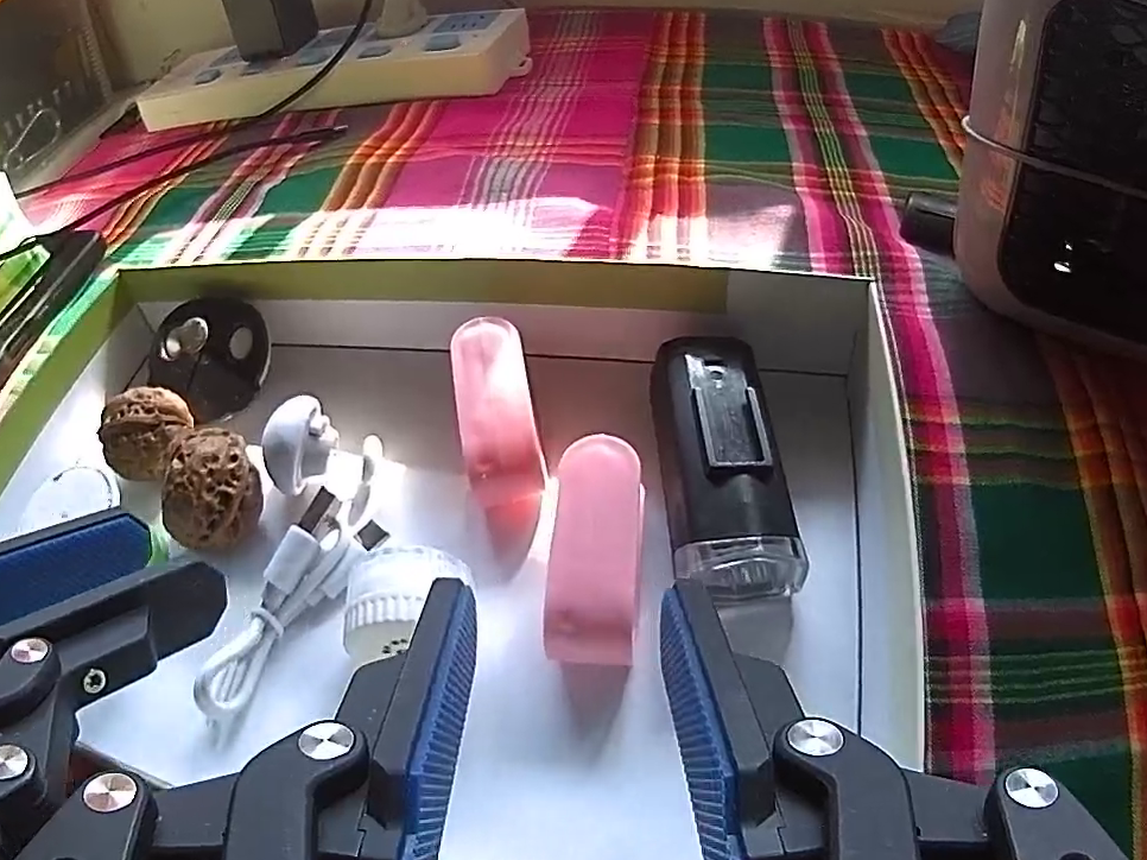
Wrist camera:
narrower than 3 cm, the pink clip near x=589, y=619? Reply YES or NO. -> YES
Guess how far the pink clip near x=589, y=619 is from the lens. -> The estimated depth of the pink clip near x=589, y=619 from the camera is 13.7 cm.
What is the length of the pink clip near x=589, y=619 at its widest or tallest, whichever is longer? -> The span of the pink clip near x=589, y=619 along its longest direction is 4.8 cm.
